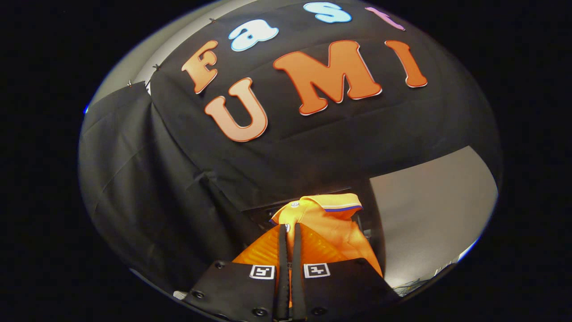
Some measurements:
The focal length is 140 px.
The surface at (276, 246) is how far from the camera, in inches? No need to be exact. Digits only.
4

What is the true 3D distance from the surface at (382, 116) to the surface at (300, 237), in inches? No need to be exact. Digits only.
25

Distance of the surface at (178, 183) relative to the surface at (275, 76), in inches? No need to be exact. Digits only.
31

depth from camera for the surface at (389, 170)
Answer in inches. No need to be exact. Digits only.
26

